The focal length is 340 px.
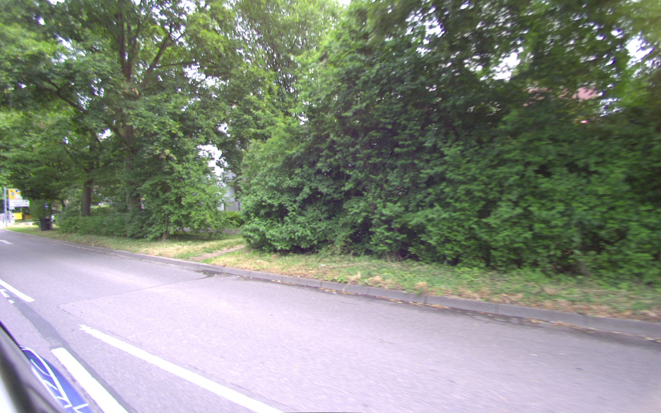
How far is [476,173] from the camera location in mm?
5776

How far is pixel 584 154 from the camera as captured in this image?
5.21m

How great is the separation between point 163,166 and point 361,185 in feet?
25.2

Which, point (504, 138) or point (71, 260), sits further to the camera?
point (71, 260)

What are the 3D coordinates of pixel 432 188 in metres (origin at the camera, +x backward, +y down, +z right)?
(-7.05, -0.33, 2.19)

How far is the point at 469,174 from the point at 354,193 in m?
3.84

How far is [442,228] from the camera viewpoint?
6.35 metres

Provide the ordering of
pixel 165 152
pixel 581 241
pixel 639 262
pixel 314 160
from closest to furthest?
pixel 639 262 → pixel 581 241 → pixel 314 160 → pixel 165 152

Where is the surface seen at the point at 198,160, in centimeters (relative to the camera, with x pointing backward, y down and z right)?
(-1297, -166, -478)

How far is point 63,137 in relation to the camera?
17421 mm

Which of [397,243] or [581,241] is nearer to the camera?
[581,241]

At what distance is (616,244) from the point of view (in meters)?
5.55

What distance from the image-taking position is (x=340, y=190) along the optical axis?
328 inches

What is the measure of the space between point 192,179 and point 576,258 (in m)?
11.1

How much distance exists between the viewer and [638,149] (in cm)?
479

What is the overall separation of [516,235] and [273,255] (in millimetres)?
5792

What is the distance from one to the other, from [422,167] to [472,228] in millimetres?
1445

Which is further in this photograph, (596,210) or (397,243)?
(397,243)

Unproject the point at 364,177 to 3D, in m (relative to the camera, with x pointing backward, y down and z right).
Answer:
(-7.28, -0.57, 0.82)

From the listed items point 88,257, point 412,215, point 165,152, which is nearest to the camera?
point 412,215

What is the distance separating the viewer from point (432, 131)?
20.9ft

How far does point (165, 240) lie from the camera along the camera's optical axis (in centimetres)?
1347

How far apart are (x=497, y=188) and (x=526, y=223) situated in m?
0.73
